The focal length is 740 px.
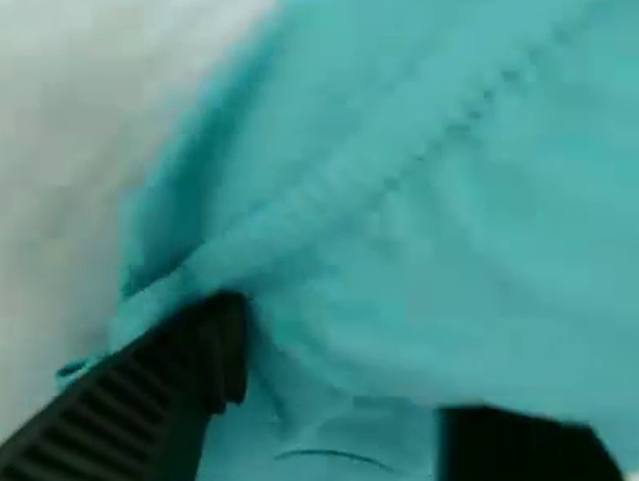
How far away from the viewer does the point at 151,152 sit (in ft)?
0.337

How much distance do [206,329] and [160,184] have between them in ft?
0.082

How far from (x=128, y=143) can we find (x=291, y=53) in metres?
0.026

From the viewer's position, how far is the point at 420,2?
3.92 inches

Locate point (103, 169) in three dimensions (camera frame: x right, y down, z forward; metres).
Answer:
(-0.031, -0.010, 0.103)

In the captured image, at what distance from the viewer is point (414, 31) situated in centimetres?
10.2

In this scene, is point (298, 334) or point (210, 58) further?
point (298, 334)

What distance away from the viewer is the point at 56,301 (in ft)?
0.383

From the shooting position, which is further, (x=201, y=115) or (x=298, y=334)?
(x=298, y=334)

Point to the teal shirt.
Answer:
(522, 149)

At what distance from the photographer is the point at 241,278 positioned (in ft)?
0.392

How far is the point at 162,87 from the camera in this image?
97 mm

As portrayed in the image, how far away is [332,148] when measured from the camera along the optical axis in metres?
0.108

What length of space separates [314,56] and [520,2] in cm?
2.9

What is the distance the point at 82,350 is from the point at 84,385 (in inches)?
1.07

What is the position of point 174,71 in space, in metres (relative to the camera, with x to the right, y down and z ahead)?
(-0.019, -0.022, 0.096)

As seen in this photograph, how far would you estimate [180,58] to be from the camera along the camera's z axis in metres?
0.095
